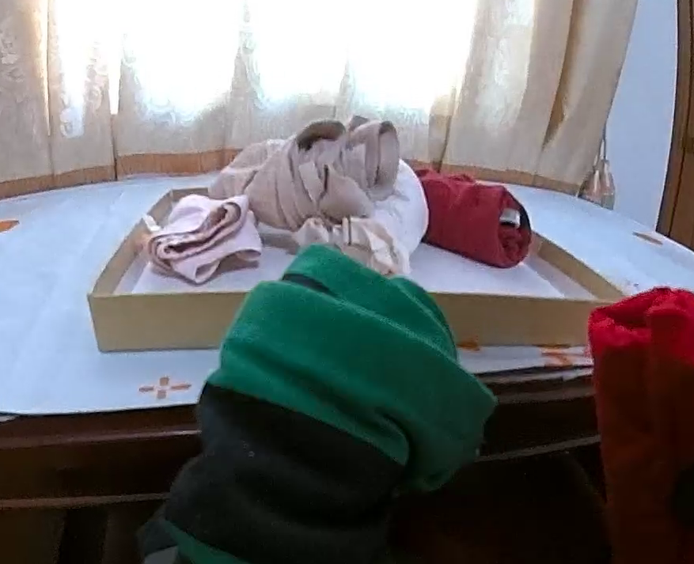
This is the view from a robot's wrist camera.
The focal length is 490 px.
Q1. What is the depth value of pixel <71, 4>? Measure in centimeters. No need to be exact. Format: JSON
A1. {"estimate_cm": 51}

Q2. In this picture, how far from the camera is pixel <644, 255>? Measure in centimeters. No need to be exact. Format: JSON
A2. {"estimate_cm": 51}

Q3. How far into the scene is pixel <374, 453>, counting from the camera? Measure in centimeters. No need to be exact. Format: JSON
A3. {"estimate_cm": 9}

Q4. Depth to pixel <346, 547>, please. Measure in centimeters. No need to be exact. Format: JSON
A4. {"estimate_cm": 8}

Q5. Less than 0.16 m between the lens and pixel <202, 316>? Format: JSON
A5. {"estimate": false}

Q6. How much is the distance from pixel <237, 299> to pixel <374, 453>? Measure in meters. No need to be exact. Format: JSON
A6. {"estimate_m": 0.14}

